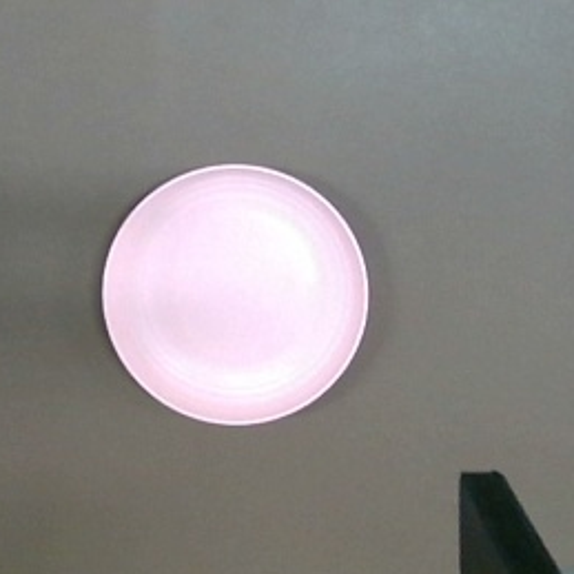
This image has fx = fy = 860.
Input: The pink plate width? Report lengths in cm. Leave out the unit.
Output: 19.6
